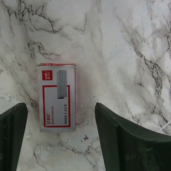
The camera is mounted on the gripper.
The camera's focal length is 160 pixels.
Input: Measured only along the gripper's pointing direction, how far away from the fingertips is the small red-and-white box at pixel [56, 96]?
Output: approximately 0.9 centimetres
